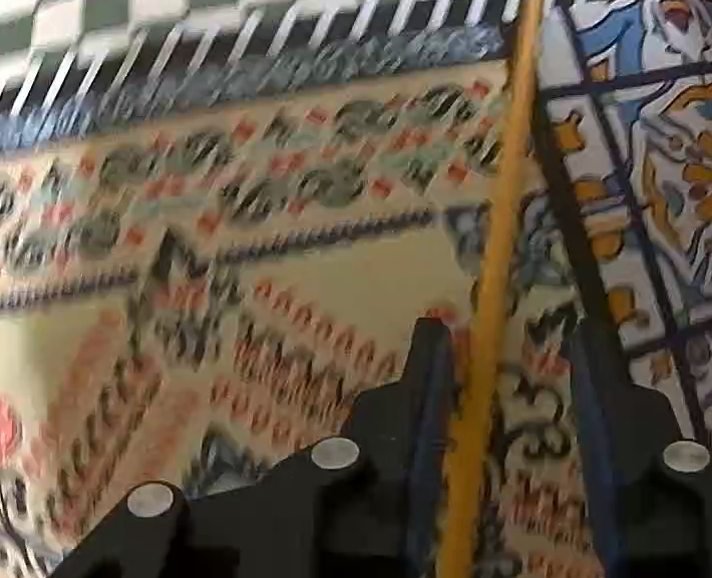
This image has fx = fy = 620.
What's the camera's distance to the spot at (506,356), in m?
0.131 meters
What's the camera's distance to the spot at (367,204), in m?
0.136 meters
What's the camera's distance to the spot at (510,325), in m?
0.132 meters
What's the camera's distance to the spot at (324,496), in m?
0.079 meters
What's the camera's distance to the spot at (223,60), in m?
0.139 meters
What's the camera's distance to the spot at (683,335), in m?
0.132 meters
